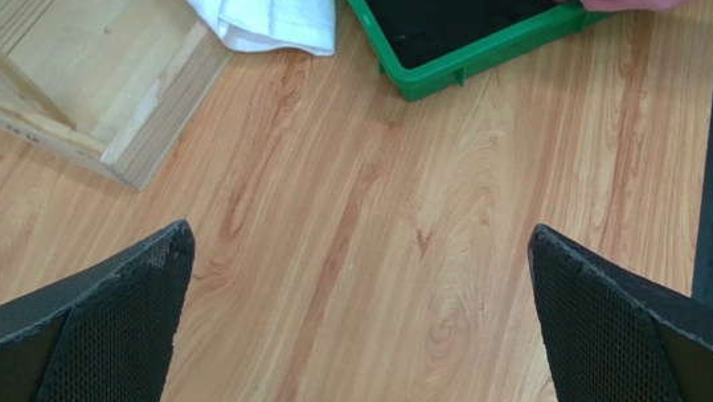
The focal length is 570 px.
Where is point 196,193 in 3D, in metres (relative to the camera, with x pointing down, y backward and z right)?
(-0.007, -0.503, -0.140)

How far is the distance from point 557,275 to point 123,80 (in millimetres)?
525

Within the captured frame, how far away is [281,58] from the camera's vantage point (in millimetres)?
551

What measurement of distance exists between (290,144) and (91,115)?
19.7 cm

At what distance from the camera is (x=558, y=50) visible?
0.522 meters

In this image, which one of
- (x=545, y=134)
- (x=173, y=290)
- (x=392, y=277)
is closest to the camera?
(x=173, y=290)

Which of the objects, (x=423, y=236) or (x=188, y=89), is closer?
(x=423, y=236)

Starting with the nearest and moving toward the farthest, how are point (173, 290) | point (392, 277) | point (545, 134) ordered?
point (173, 290) < point (392, 277) < point (545, 134)

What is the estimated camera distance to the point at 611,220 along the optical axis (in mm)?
455

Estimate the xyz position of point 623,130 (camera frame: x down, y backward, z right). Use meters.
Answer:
(-0.061, -0.484, 0.230)

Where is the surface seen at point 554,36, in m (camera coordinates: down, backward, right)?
(-0.150, -0.509, 0.181)

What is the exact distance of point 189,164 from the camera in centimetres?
51.6

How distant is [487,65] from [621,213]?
0.170 meters

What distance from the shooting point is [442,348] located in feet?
1.414

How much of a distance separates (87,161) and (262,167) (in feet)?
0.492

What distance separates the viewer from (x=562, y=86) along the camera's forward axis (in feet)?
1.660

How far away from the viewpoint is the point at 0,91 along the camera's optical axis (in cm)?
47.1

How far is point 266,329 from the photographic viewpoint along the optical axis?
0.450 meters

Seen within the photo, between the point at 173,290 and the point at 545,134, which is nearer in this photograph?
the point at 173,290

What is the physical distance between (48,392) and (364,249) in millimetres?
387

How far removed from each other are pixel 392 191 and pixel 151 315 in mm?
371

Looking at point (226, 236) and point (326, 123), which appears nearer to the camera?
point (226, 236)

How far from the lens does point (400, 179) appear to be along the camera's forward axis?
0.487m
